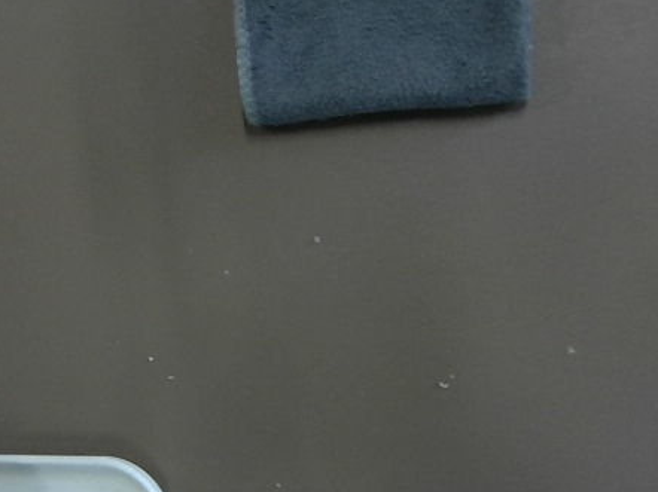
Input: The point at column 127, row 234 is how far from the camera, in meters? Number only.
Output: 0.321
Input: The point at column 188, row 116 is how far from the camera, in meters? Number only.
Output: 0.319
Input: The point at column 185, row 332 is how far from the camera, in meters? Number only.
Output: 0.314
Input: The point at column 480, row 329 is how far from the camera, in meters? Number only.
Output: 0.292
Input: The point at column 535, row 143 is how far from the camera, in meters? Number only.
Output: 0.293
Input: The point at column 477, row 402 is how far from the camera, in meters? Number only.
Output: 0.291
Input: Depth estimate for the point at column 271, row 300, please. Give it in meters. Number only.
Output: 0.308
